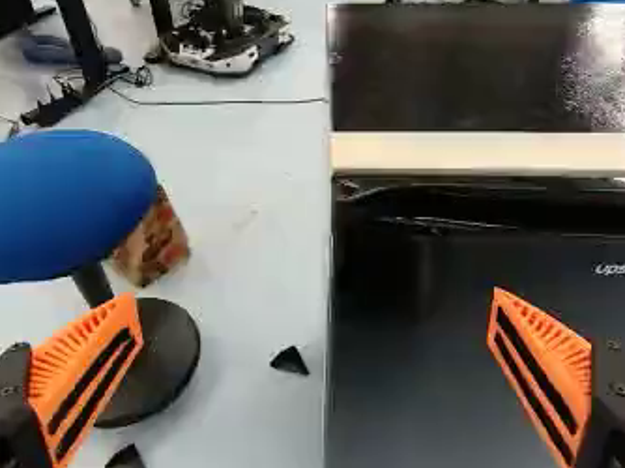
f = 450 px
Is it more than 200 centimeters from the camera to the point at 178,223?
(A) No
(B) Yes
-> (A)
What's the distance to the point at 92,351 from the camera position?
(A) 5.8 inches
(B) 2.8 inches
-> (A)
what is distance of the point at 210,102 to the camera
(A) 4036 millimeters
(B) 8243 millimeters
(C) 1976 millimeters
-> (C)
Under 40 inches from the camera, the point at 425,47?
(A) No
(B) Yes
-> (B)
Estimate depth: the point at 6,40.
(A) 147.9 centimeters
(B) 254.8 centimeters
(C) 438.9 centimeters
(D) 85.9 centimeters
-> (B)
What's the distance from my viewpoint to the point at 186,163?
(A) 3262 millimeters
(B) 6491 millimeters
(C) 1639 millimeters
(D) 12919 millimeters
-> (C)
